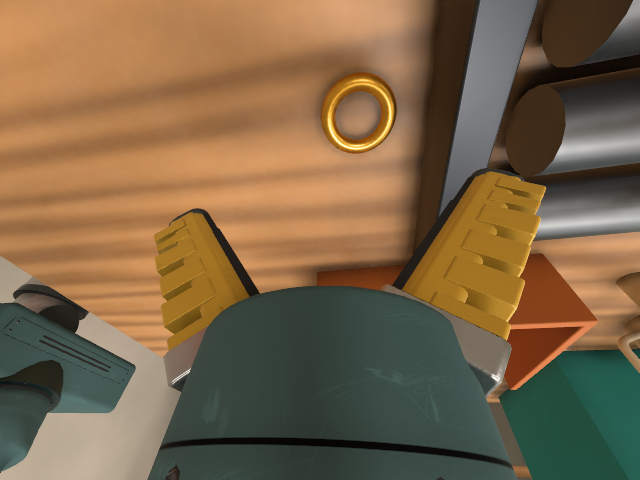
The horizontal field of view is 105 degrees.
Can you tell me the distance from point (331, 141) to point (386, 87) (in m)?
0.055

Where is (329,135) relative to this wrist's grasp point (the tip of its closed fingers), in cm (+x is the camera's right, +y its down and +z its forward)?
(0.2, -7.4, 8.3)

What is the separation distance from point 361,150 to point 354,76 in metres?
0.054

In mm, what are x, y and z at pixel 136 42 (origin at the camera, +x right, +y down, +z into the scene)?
(-129, -139, 173)

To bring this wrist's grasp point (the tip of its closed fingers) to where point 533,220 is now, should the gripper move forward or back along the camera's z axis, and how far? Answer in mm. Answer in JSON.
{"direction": "back", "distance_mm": 47}

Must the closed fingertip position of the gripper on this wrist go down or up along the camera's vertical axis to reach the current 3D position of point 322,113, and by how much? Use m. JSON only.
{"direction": "up", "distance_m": 0.087}

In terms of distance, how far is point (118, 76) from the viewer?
18.7cm

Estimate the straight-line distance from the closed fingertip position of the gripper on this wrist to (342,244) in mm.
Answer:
188

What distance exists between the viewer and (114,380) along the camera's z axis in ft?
1.777

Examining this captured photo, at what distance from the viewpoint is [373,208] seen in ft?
0.865

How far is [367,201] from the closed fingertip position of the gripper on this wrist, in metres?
0.150

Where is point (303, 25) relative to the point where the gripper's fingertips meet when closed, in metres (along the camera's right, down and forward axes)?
(-0.017, -0.131, 0.045)

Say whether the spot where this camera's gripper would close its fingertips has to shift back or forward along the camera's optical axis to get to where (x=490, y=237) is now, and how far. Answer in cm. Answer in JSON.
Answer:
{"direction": "back", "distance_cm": 4.8}

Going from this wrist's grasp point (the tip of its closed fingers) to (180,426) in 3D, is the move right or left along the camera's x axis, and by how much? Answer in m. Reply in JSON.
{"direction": "left", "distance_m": 0.028}

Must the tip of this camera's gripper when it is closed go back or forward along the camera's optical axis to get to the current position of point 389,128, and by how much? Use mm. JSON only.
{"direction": "forward", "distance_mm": 77}

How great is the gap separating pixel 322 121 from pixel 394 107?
0.055 m

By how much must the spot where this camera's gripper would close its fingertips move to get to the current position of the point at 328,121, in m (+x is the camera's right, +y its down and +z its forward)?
(0.001, -0.082, 0.075)

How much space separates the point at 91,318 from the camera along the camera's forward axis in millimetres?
1205

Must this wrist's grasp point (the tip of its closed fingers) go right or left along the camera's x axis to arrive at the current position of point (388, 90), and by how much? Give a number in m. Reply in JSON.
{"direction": "right", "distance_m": 0.044}

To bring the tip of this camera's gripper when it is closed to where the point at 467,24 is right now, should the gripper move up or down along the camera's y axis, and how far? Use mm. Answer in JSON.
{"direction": "up", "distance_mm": 97}
